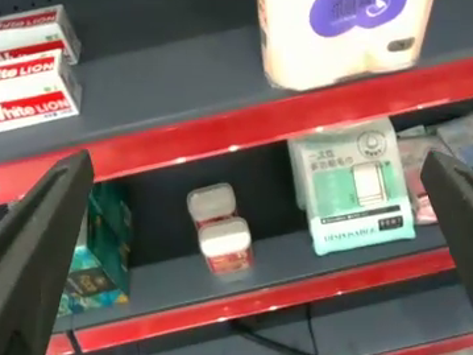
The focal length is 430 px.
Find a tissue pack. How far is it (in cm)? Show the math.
Pixel: (352, 182)
Edges: (304, 199), (402, 177)
Size in the image = √((402 - 304)² + (199 - 177)²) = 100 px
Actual size ≈ 16.9 cm
Depth = focal length × actual size / size in the image = 430 × 16.9 / 100 = 72.7 cm
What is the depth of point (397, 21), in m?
0.376
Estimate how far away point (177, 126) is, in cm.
41.0
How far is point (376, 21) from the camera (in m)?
0.373
